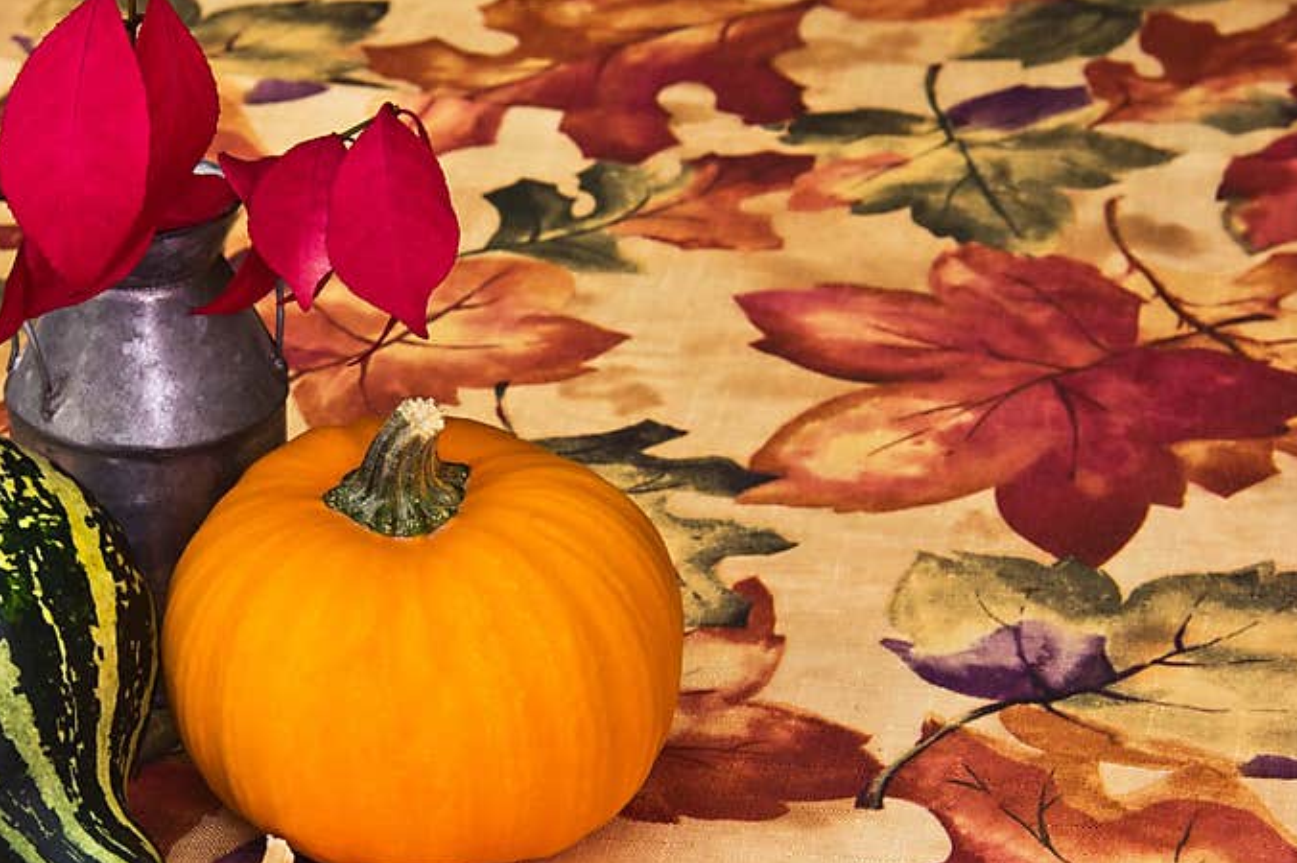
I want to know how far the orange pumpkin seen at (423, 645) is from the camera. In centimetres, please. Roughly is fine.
70

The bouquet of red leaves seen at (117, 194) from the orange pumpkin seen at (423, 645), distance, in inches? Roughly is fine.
4

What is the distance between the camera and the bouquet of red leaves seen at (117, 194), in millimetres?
694

